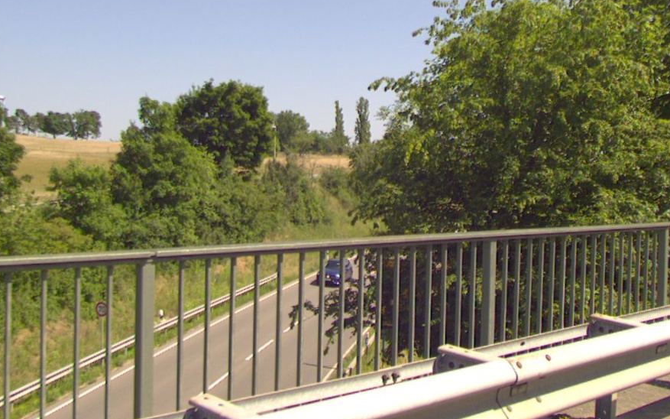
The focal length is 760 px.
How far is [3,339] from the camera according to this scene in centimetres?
2960

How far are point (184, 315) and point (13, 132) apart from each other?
38.9ft

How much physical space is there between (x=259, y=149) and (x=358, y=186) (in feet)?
150

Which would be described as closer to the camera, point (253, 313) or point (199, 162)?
point (253, 313)

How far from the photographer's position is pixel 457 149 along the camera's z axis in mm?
12989

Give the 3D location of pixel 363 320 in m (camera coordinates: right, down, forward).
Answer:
(0.57, 2.20, 15.71)

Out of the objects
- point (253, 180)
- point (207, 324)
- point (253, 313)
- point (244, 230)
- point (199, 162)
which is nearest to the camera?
point (207, 324)

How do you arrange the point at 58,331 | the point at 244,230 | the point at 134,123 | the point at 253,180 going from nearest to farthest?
1. the point at 58,331
2. the point at 134,123
3. the point at 244,230
4. the point at 253,180

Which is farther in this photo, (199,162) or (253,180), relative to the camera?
(253,180)

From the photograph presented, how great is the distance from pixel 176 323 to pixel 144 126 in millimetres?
16647

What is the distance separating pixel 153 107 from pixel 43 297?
1718 cm

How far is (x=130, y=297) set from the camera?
40481 millimetres

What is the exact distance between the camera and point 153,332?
34.8 meters

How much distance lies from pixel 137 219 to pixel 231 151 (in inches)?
697

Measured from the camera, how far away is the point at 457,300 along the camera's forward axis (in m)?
14.1

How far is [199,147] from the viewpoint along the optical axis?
2300 inches

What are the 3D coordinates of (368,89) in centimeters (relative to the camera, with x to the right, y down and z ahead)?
(70, -245, 1596)

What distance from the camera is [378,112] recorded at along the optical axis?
681 inches

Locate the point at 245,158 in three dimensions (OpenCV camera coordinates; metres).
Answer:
(-7.04, -3.86, 59.31)

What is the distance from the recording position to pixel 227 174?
191 ft

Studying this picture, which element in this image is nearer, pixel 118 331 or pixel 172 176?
pixel 118 331

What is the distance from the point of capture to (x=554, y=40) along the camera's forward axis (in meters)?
13.4

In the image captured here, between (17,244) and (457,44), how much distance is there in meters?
25.3
